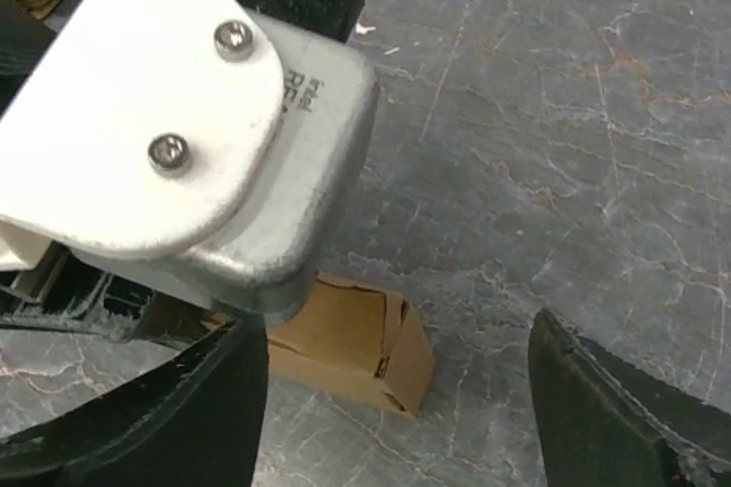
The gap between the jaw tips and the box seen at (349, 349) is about 0.054 meters.
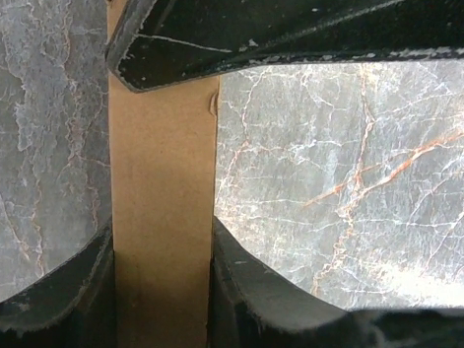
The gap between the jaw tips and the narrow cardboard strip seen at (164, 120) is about 0.061 meters.
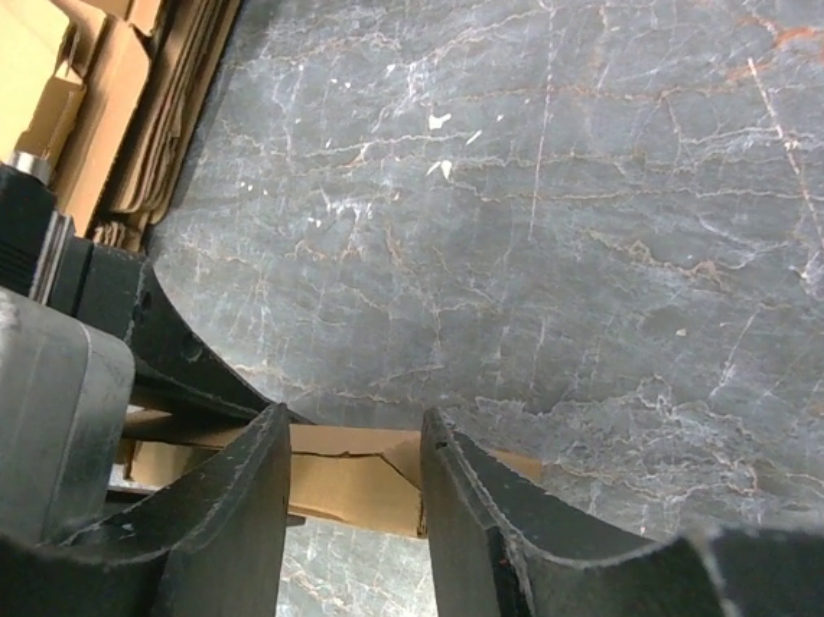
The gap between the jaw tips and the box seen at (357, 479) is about 0.033 meters.
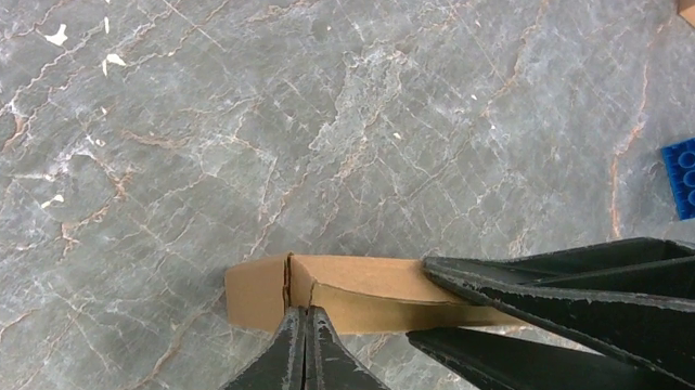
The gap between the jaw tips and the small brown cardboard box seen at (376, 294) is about 0.024 meters.
